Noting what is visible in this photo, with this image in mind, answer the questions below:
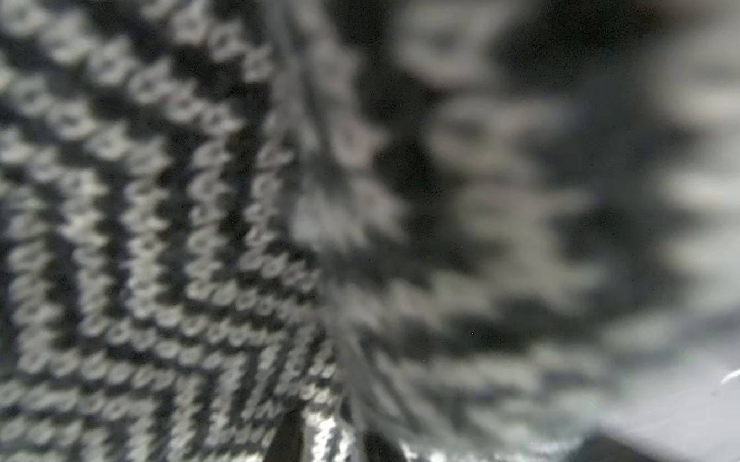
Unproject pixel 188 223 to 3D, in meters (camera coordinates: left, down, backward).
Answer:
(0.033, -0.001, -0.064)

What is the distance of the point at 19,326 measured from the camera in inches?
2.28

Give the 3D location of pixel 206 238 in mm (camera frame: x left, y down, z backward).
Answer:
(31, 1, -67)

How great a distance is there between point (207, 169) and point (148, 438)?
5.9cm

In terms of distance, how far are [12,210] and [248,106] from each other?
4.0 cm

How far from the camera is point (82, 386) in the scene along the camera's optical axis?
67 mm

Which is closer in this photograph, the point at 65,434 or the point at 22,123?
the point at 22,123

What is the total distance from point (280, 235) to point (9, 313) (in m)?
0.049

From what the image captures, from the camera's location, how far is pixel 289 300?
0.080m

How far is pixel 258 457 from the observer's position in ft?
0.302

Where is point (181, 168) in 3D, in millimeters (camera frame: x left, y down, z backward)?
(33, -10, -60)

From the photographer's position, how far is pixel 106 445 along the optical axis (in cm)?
7.3

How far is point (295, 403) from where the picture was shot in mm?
90

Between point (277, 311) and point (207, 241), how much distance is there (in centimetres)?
2.2

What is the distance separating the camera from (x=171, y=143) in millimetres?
58

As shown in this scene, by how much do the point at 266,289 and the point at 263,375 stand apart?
21mm

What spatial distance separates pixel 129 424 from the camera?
0.074 meters

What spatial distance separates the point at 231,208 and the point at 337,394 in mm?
54

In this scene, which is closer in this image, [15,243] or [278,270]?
[15,243]

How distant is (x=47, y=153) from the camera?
1.98 inches
